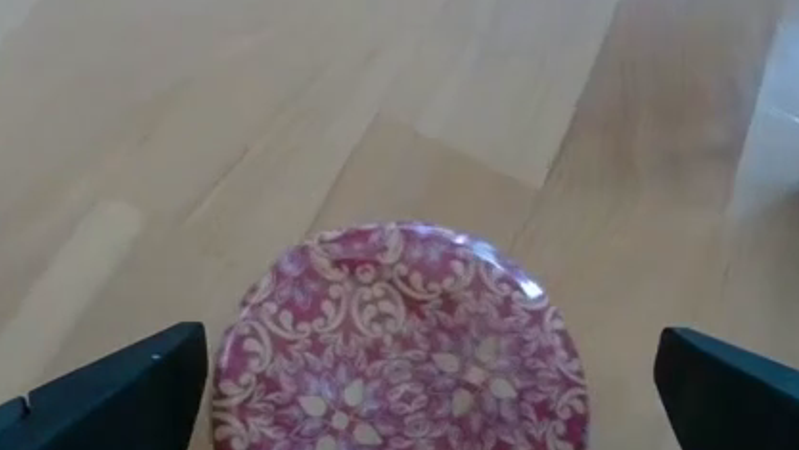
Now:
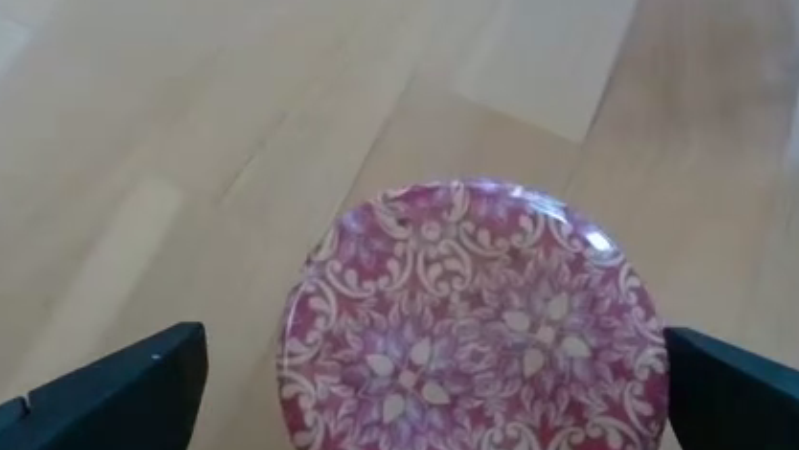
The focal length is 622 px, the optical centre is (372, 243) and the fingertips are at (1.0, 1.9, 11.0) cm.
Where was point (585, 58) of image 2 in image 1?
[546, 108]
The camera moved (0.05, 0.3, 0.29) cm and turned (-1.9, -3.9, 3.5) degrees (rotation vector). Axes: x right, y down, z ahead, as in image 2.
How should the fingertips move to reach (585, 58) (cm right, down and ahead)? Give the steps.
In image 1: (546, 108)
Lens distortion: small, but there's too little parallax to triangulate reliably
Estimated depth ≈ 16.5 cm
Right of the camera = (x − centre x) × depth / focal length = (585 − 372) × 16.5 / 622 = 5.7 cm
Down from the camera = (y − centre y) × depth / focal length = (58 − 243) × 16.5 / 622 = -4.9 cm
Offset = (right, down, depth) − fingertips = (5.7, -4.9, 16.5) − (1.0, 1.9, 11.0) = (4.7, -6.8, 5.5) cm
Between the fingers? no
